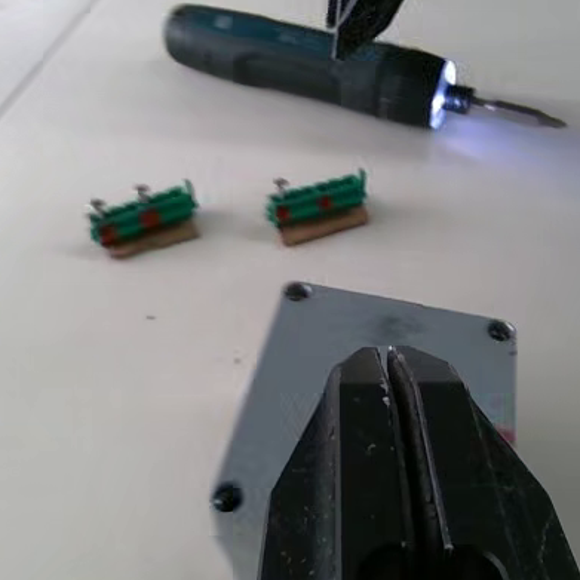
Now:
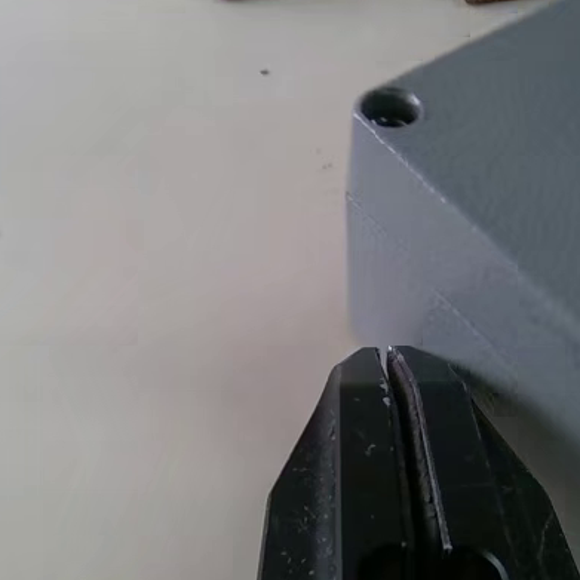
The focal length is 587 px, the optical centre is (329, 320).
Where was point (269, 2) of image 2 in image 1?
[148, 257]
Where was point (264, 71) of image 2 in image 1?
[149, 314]
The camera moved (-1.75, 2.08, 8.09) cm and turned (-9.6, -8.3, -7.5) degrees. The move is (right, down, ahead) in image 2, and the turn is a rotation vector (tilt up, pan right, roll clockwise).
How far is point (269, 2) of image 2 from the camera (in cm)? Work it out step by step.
In image 1: (148, 257)
Lens distortion: small
Corrected for the turn = (148, 257) rotated by (9.6, 8.3, 7.5) degrees = (249, 141)
Shift in y = 141 - 2 = 139 px
Pixels from centre = 141 - 320 = -179 px
Depth = (focal length * move down - pixels from centre * move ahead) / shift = (587 * 2.08 - (-179) * 8.09) / 139 = (1220.96 - (-1448.11)) / 139 = 2669.07 / 139 = 19.2 cm
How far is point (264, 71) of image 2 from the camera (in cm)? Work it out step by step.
In image 1: (149, 314)
Lens distortion: small
Corrected for the turn = (149, 314) rotated by (9.6, 8.3, 7.5) degrees = (245, 199)
Shift in y = 199 - 71 = 128 px
Pixels from centre = 199 - 320 = -121 px
Depth = (focal length * move down - pixels from centre * move ahead) / shift = (587 * 2.08 - (-121) * 8.09) / 128 = (1220.96 - (-978.89)) / 128 = 2199.85 / 128 = 17.2 cm
